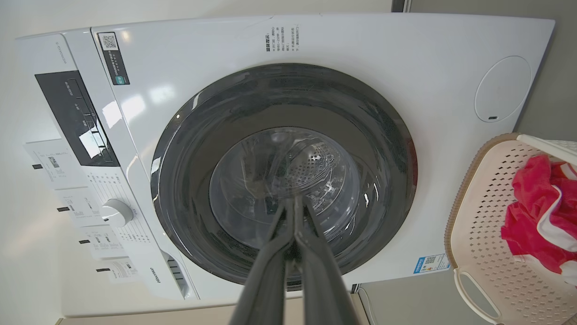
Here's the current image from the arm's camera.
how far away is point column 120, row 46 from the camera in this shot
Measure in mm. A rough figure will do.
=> 321
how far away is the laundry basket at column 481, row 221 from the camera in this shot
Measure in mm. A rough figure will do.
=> 448
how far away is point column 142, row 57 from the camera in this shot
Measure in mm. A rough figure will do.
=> 330
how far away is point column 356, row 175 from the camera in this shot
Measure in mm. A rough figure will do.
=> 451
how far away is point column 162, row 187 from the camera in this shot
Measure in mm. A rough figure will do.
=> 399
